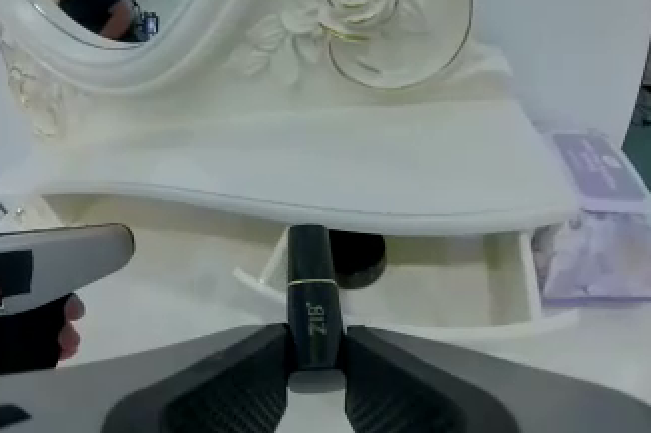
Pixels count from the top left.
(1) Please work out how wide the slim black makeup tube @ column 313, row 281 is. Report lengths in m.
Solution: Around 0.020 metres, I'd say.
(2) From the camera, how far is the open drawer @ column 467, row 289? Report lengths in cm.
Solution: About 18.5 centimetres.
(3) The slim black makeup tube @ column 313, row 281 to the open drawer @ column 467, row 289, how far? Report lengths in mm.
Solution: Somewhere around 128 millimetres.
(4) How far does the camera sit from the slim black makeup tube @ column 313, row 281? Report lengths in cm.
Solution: I'd estimate 11.6 centimetres.
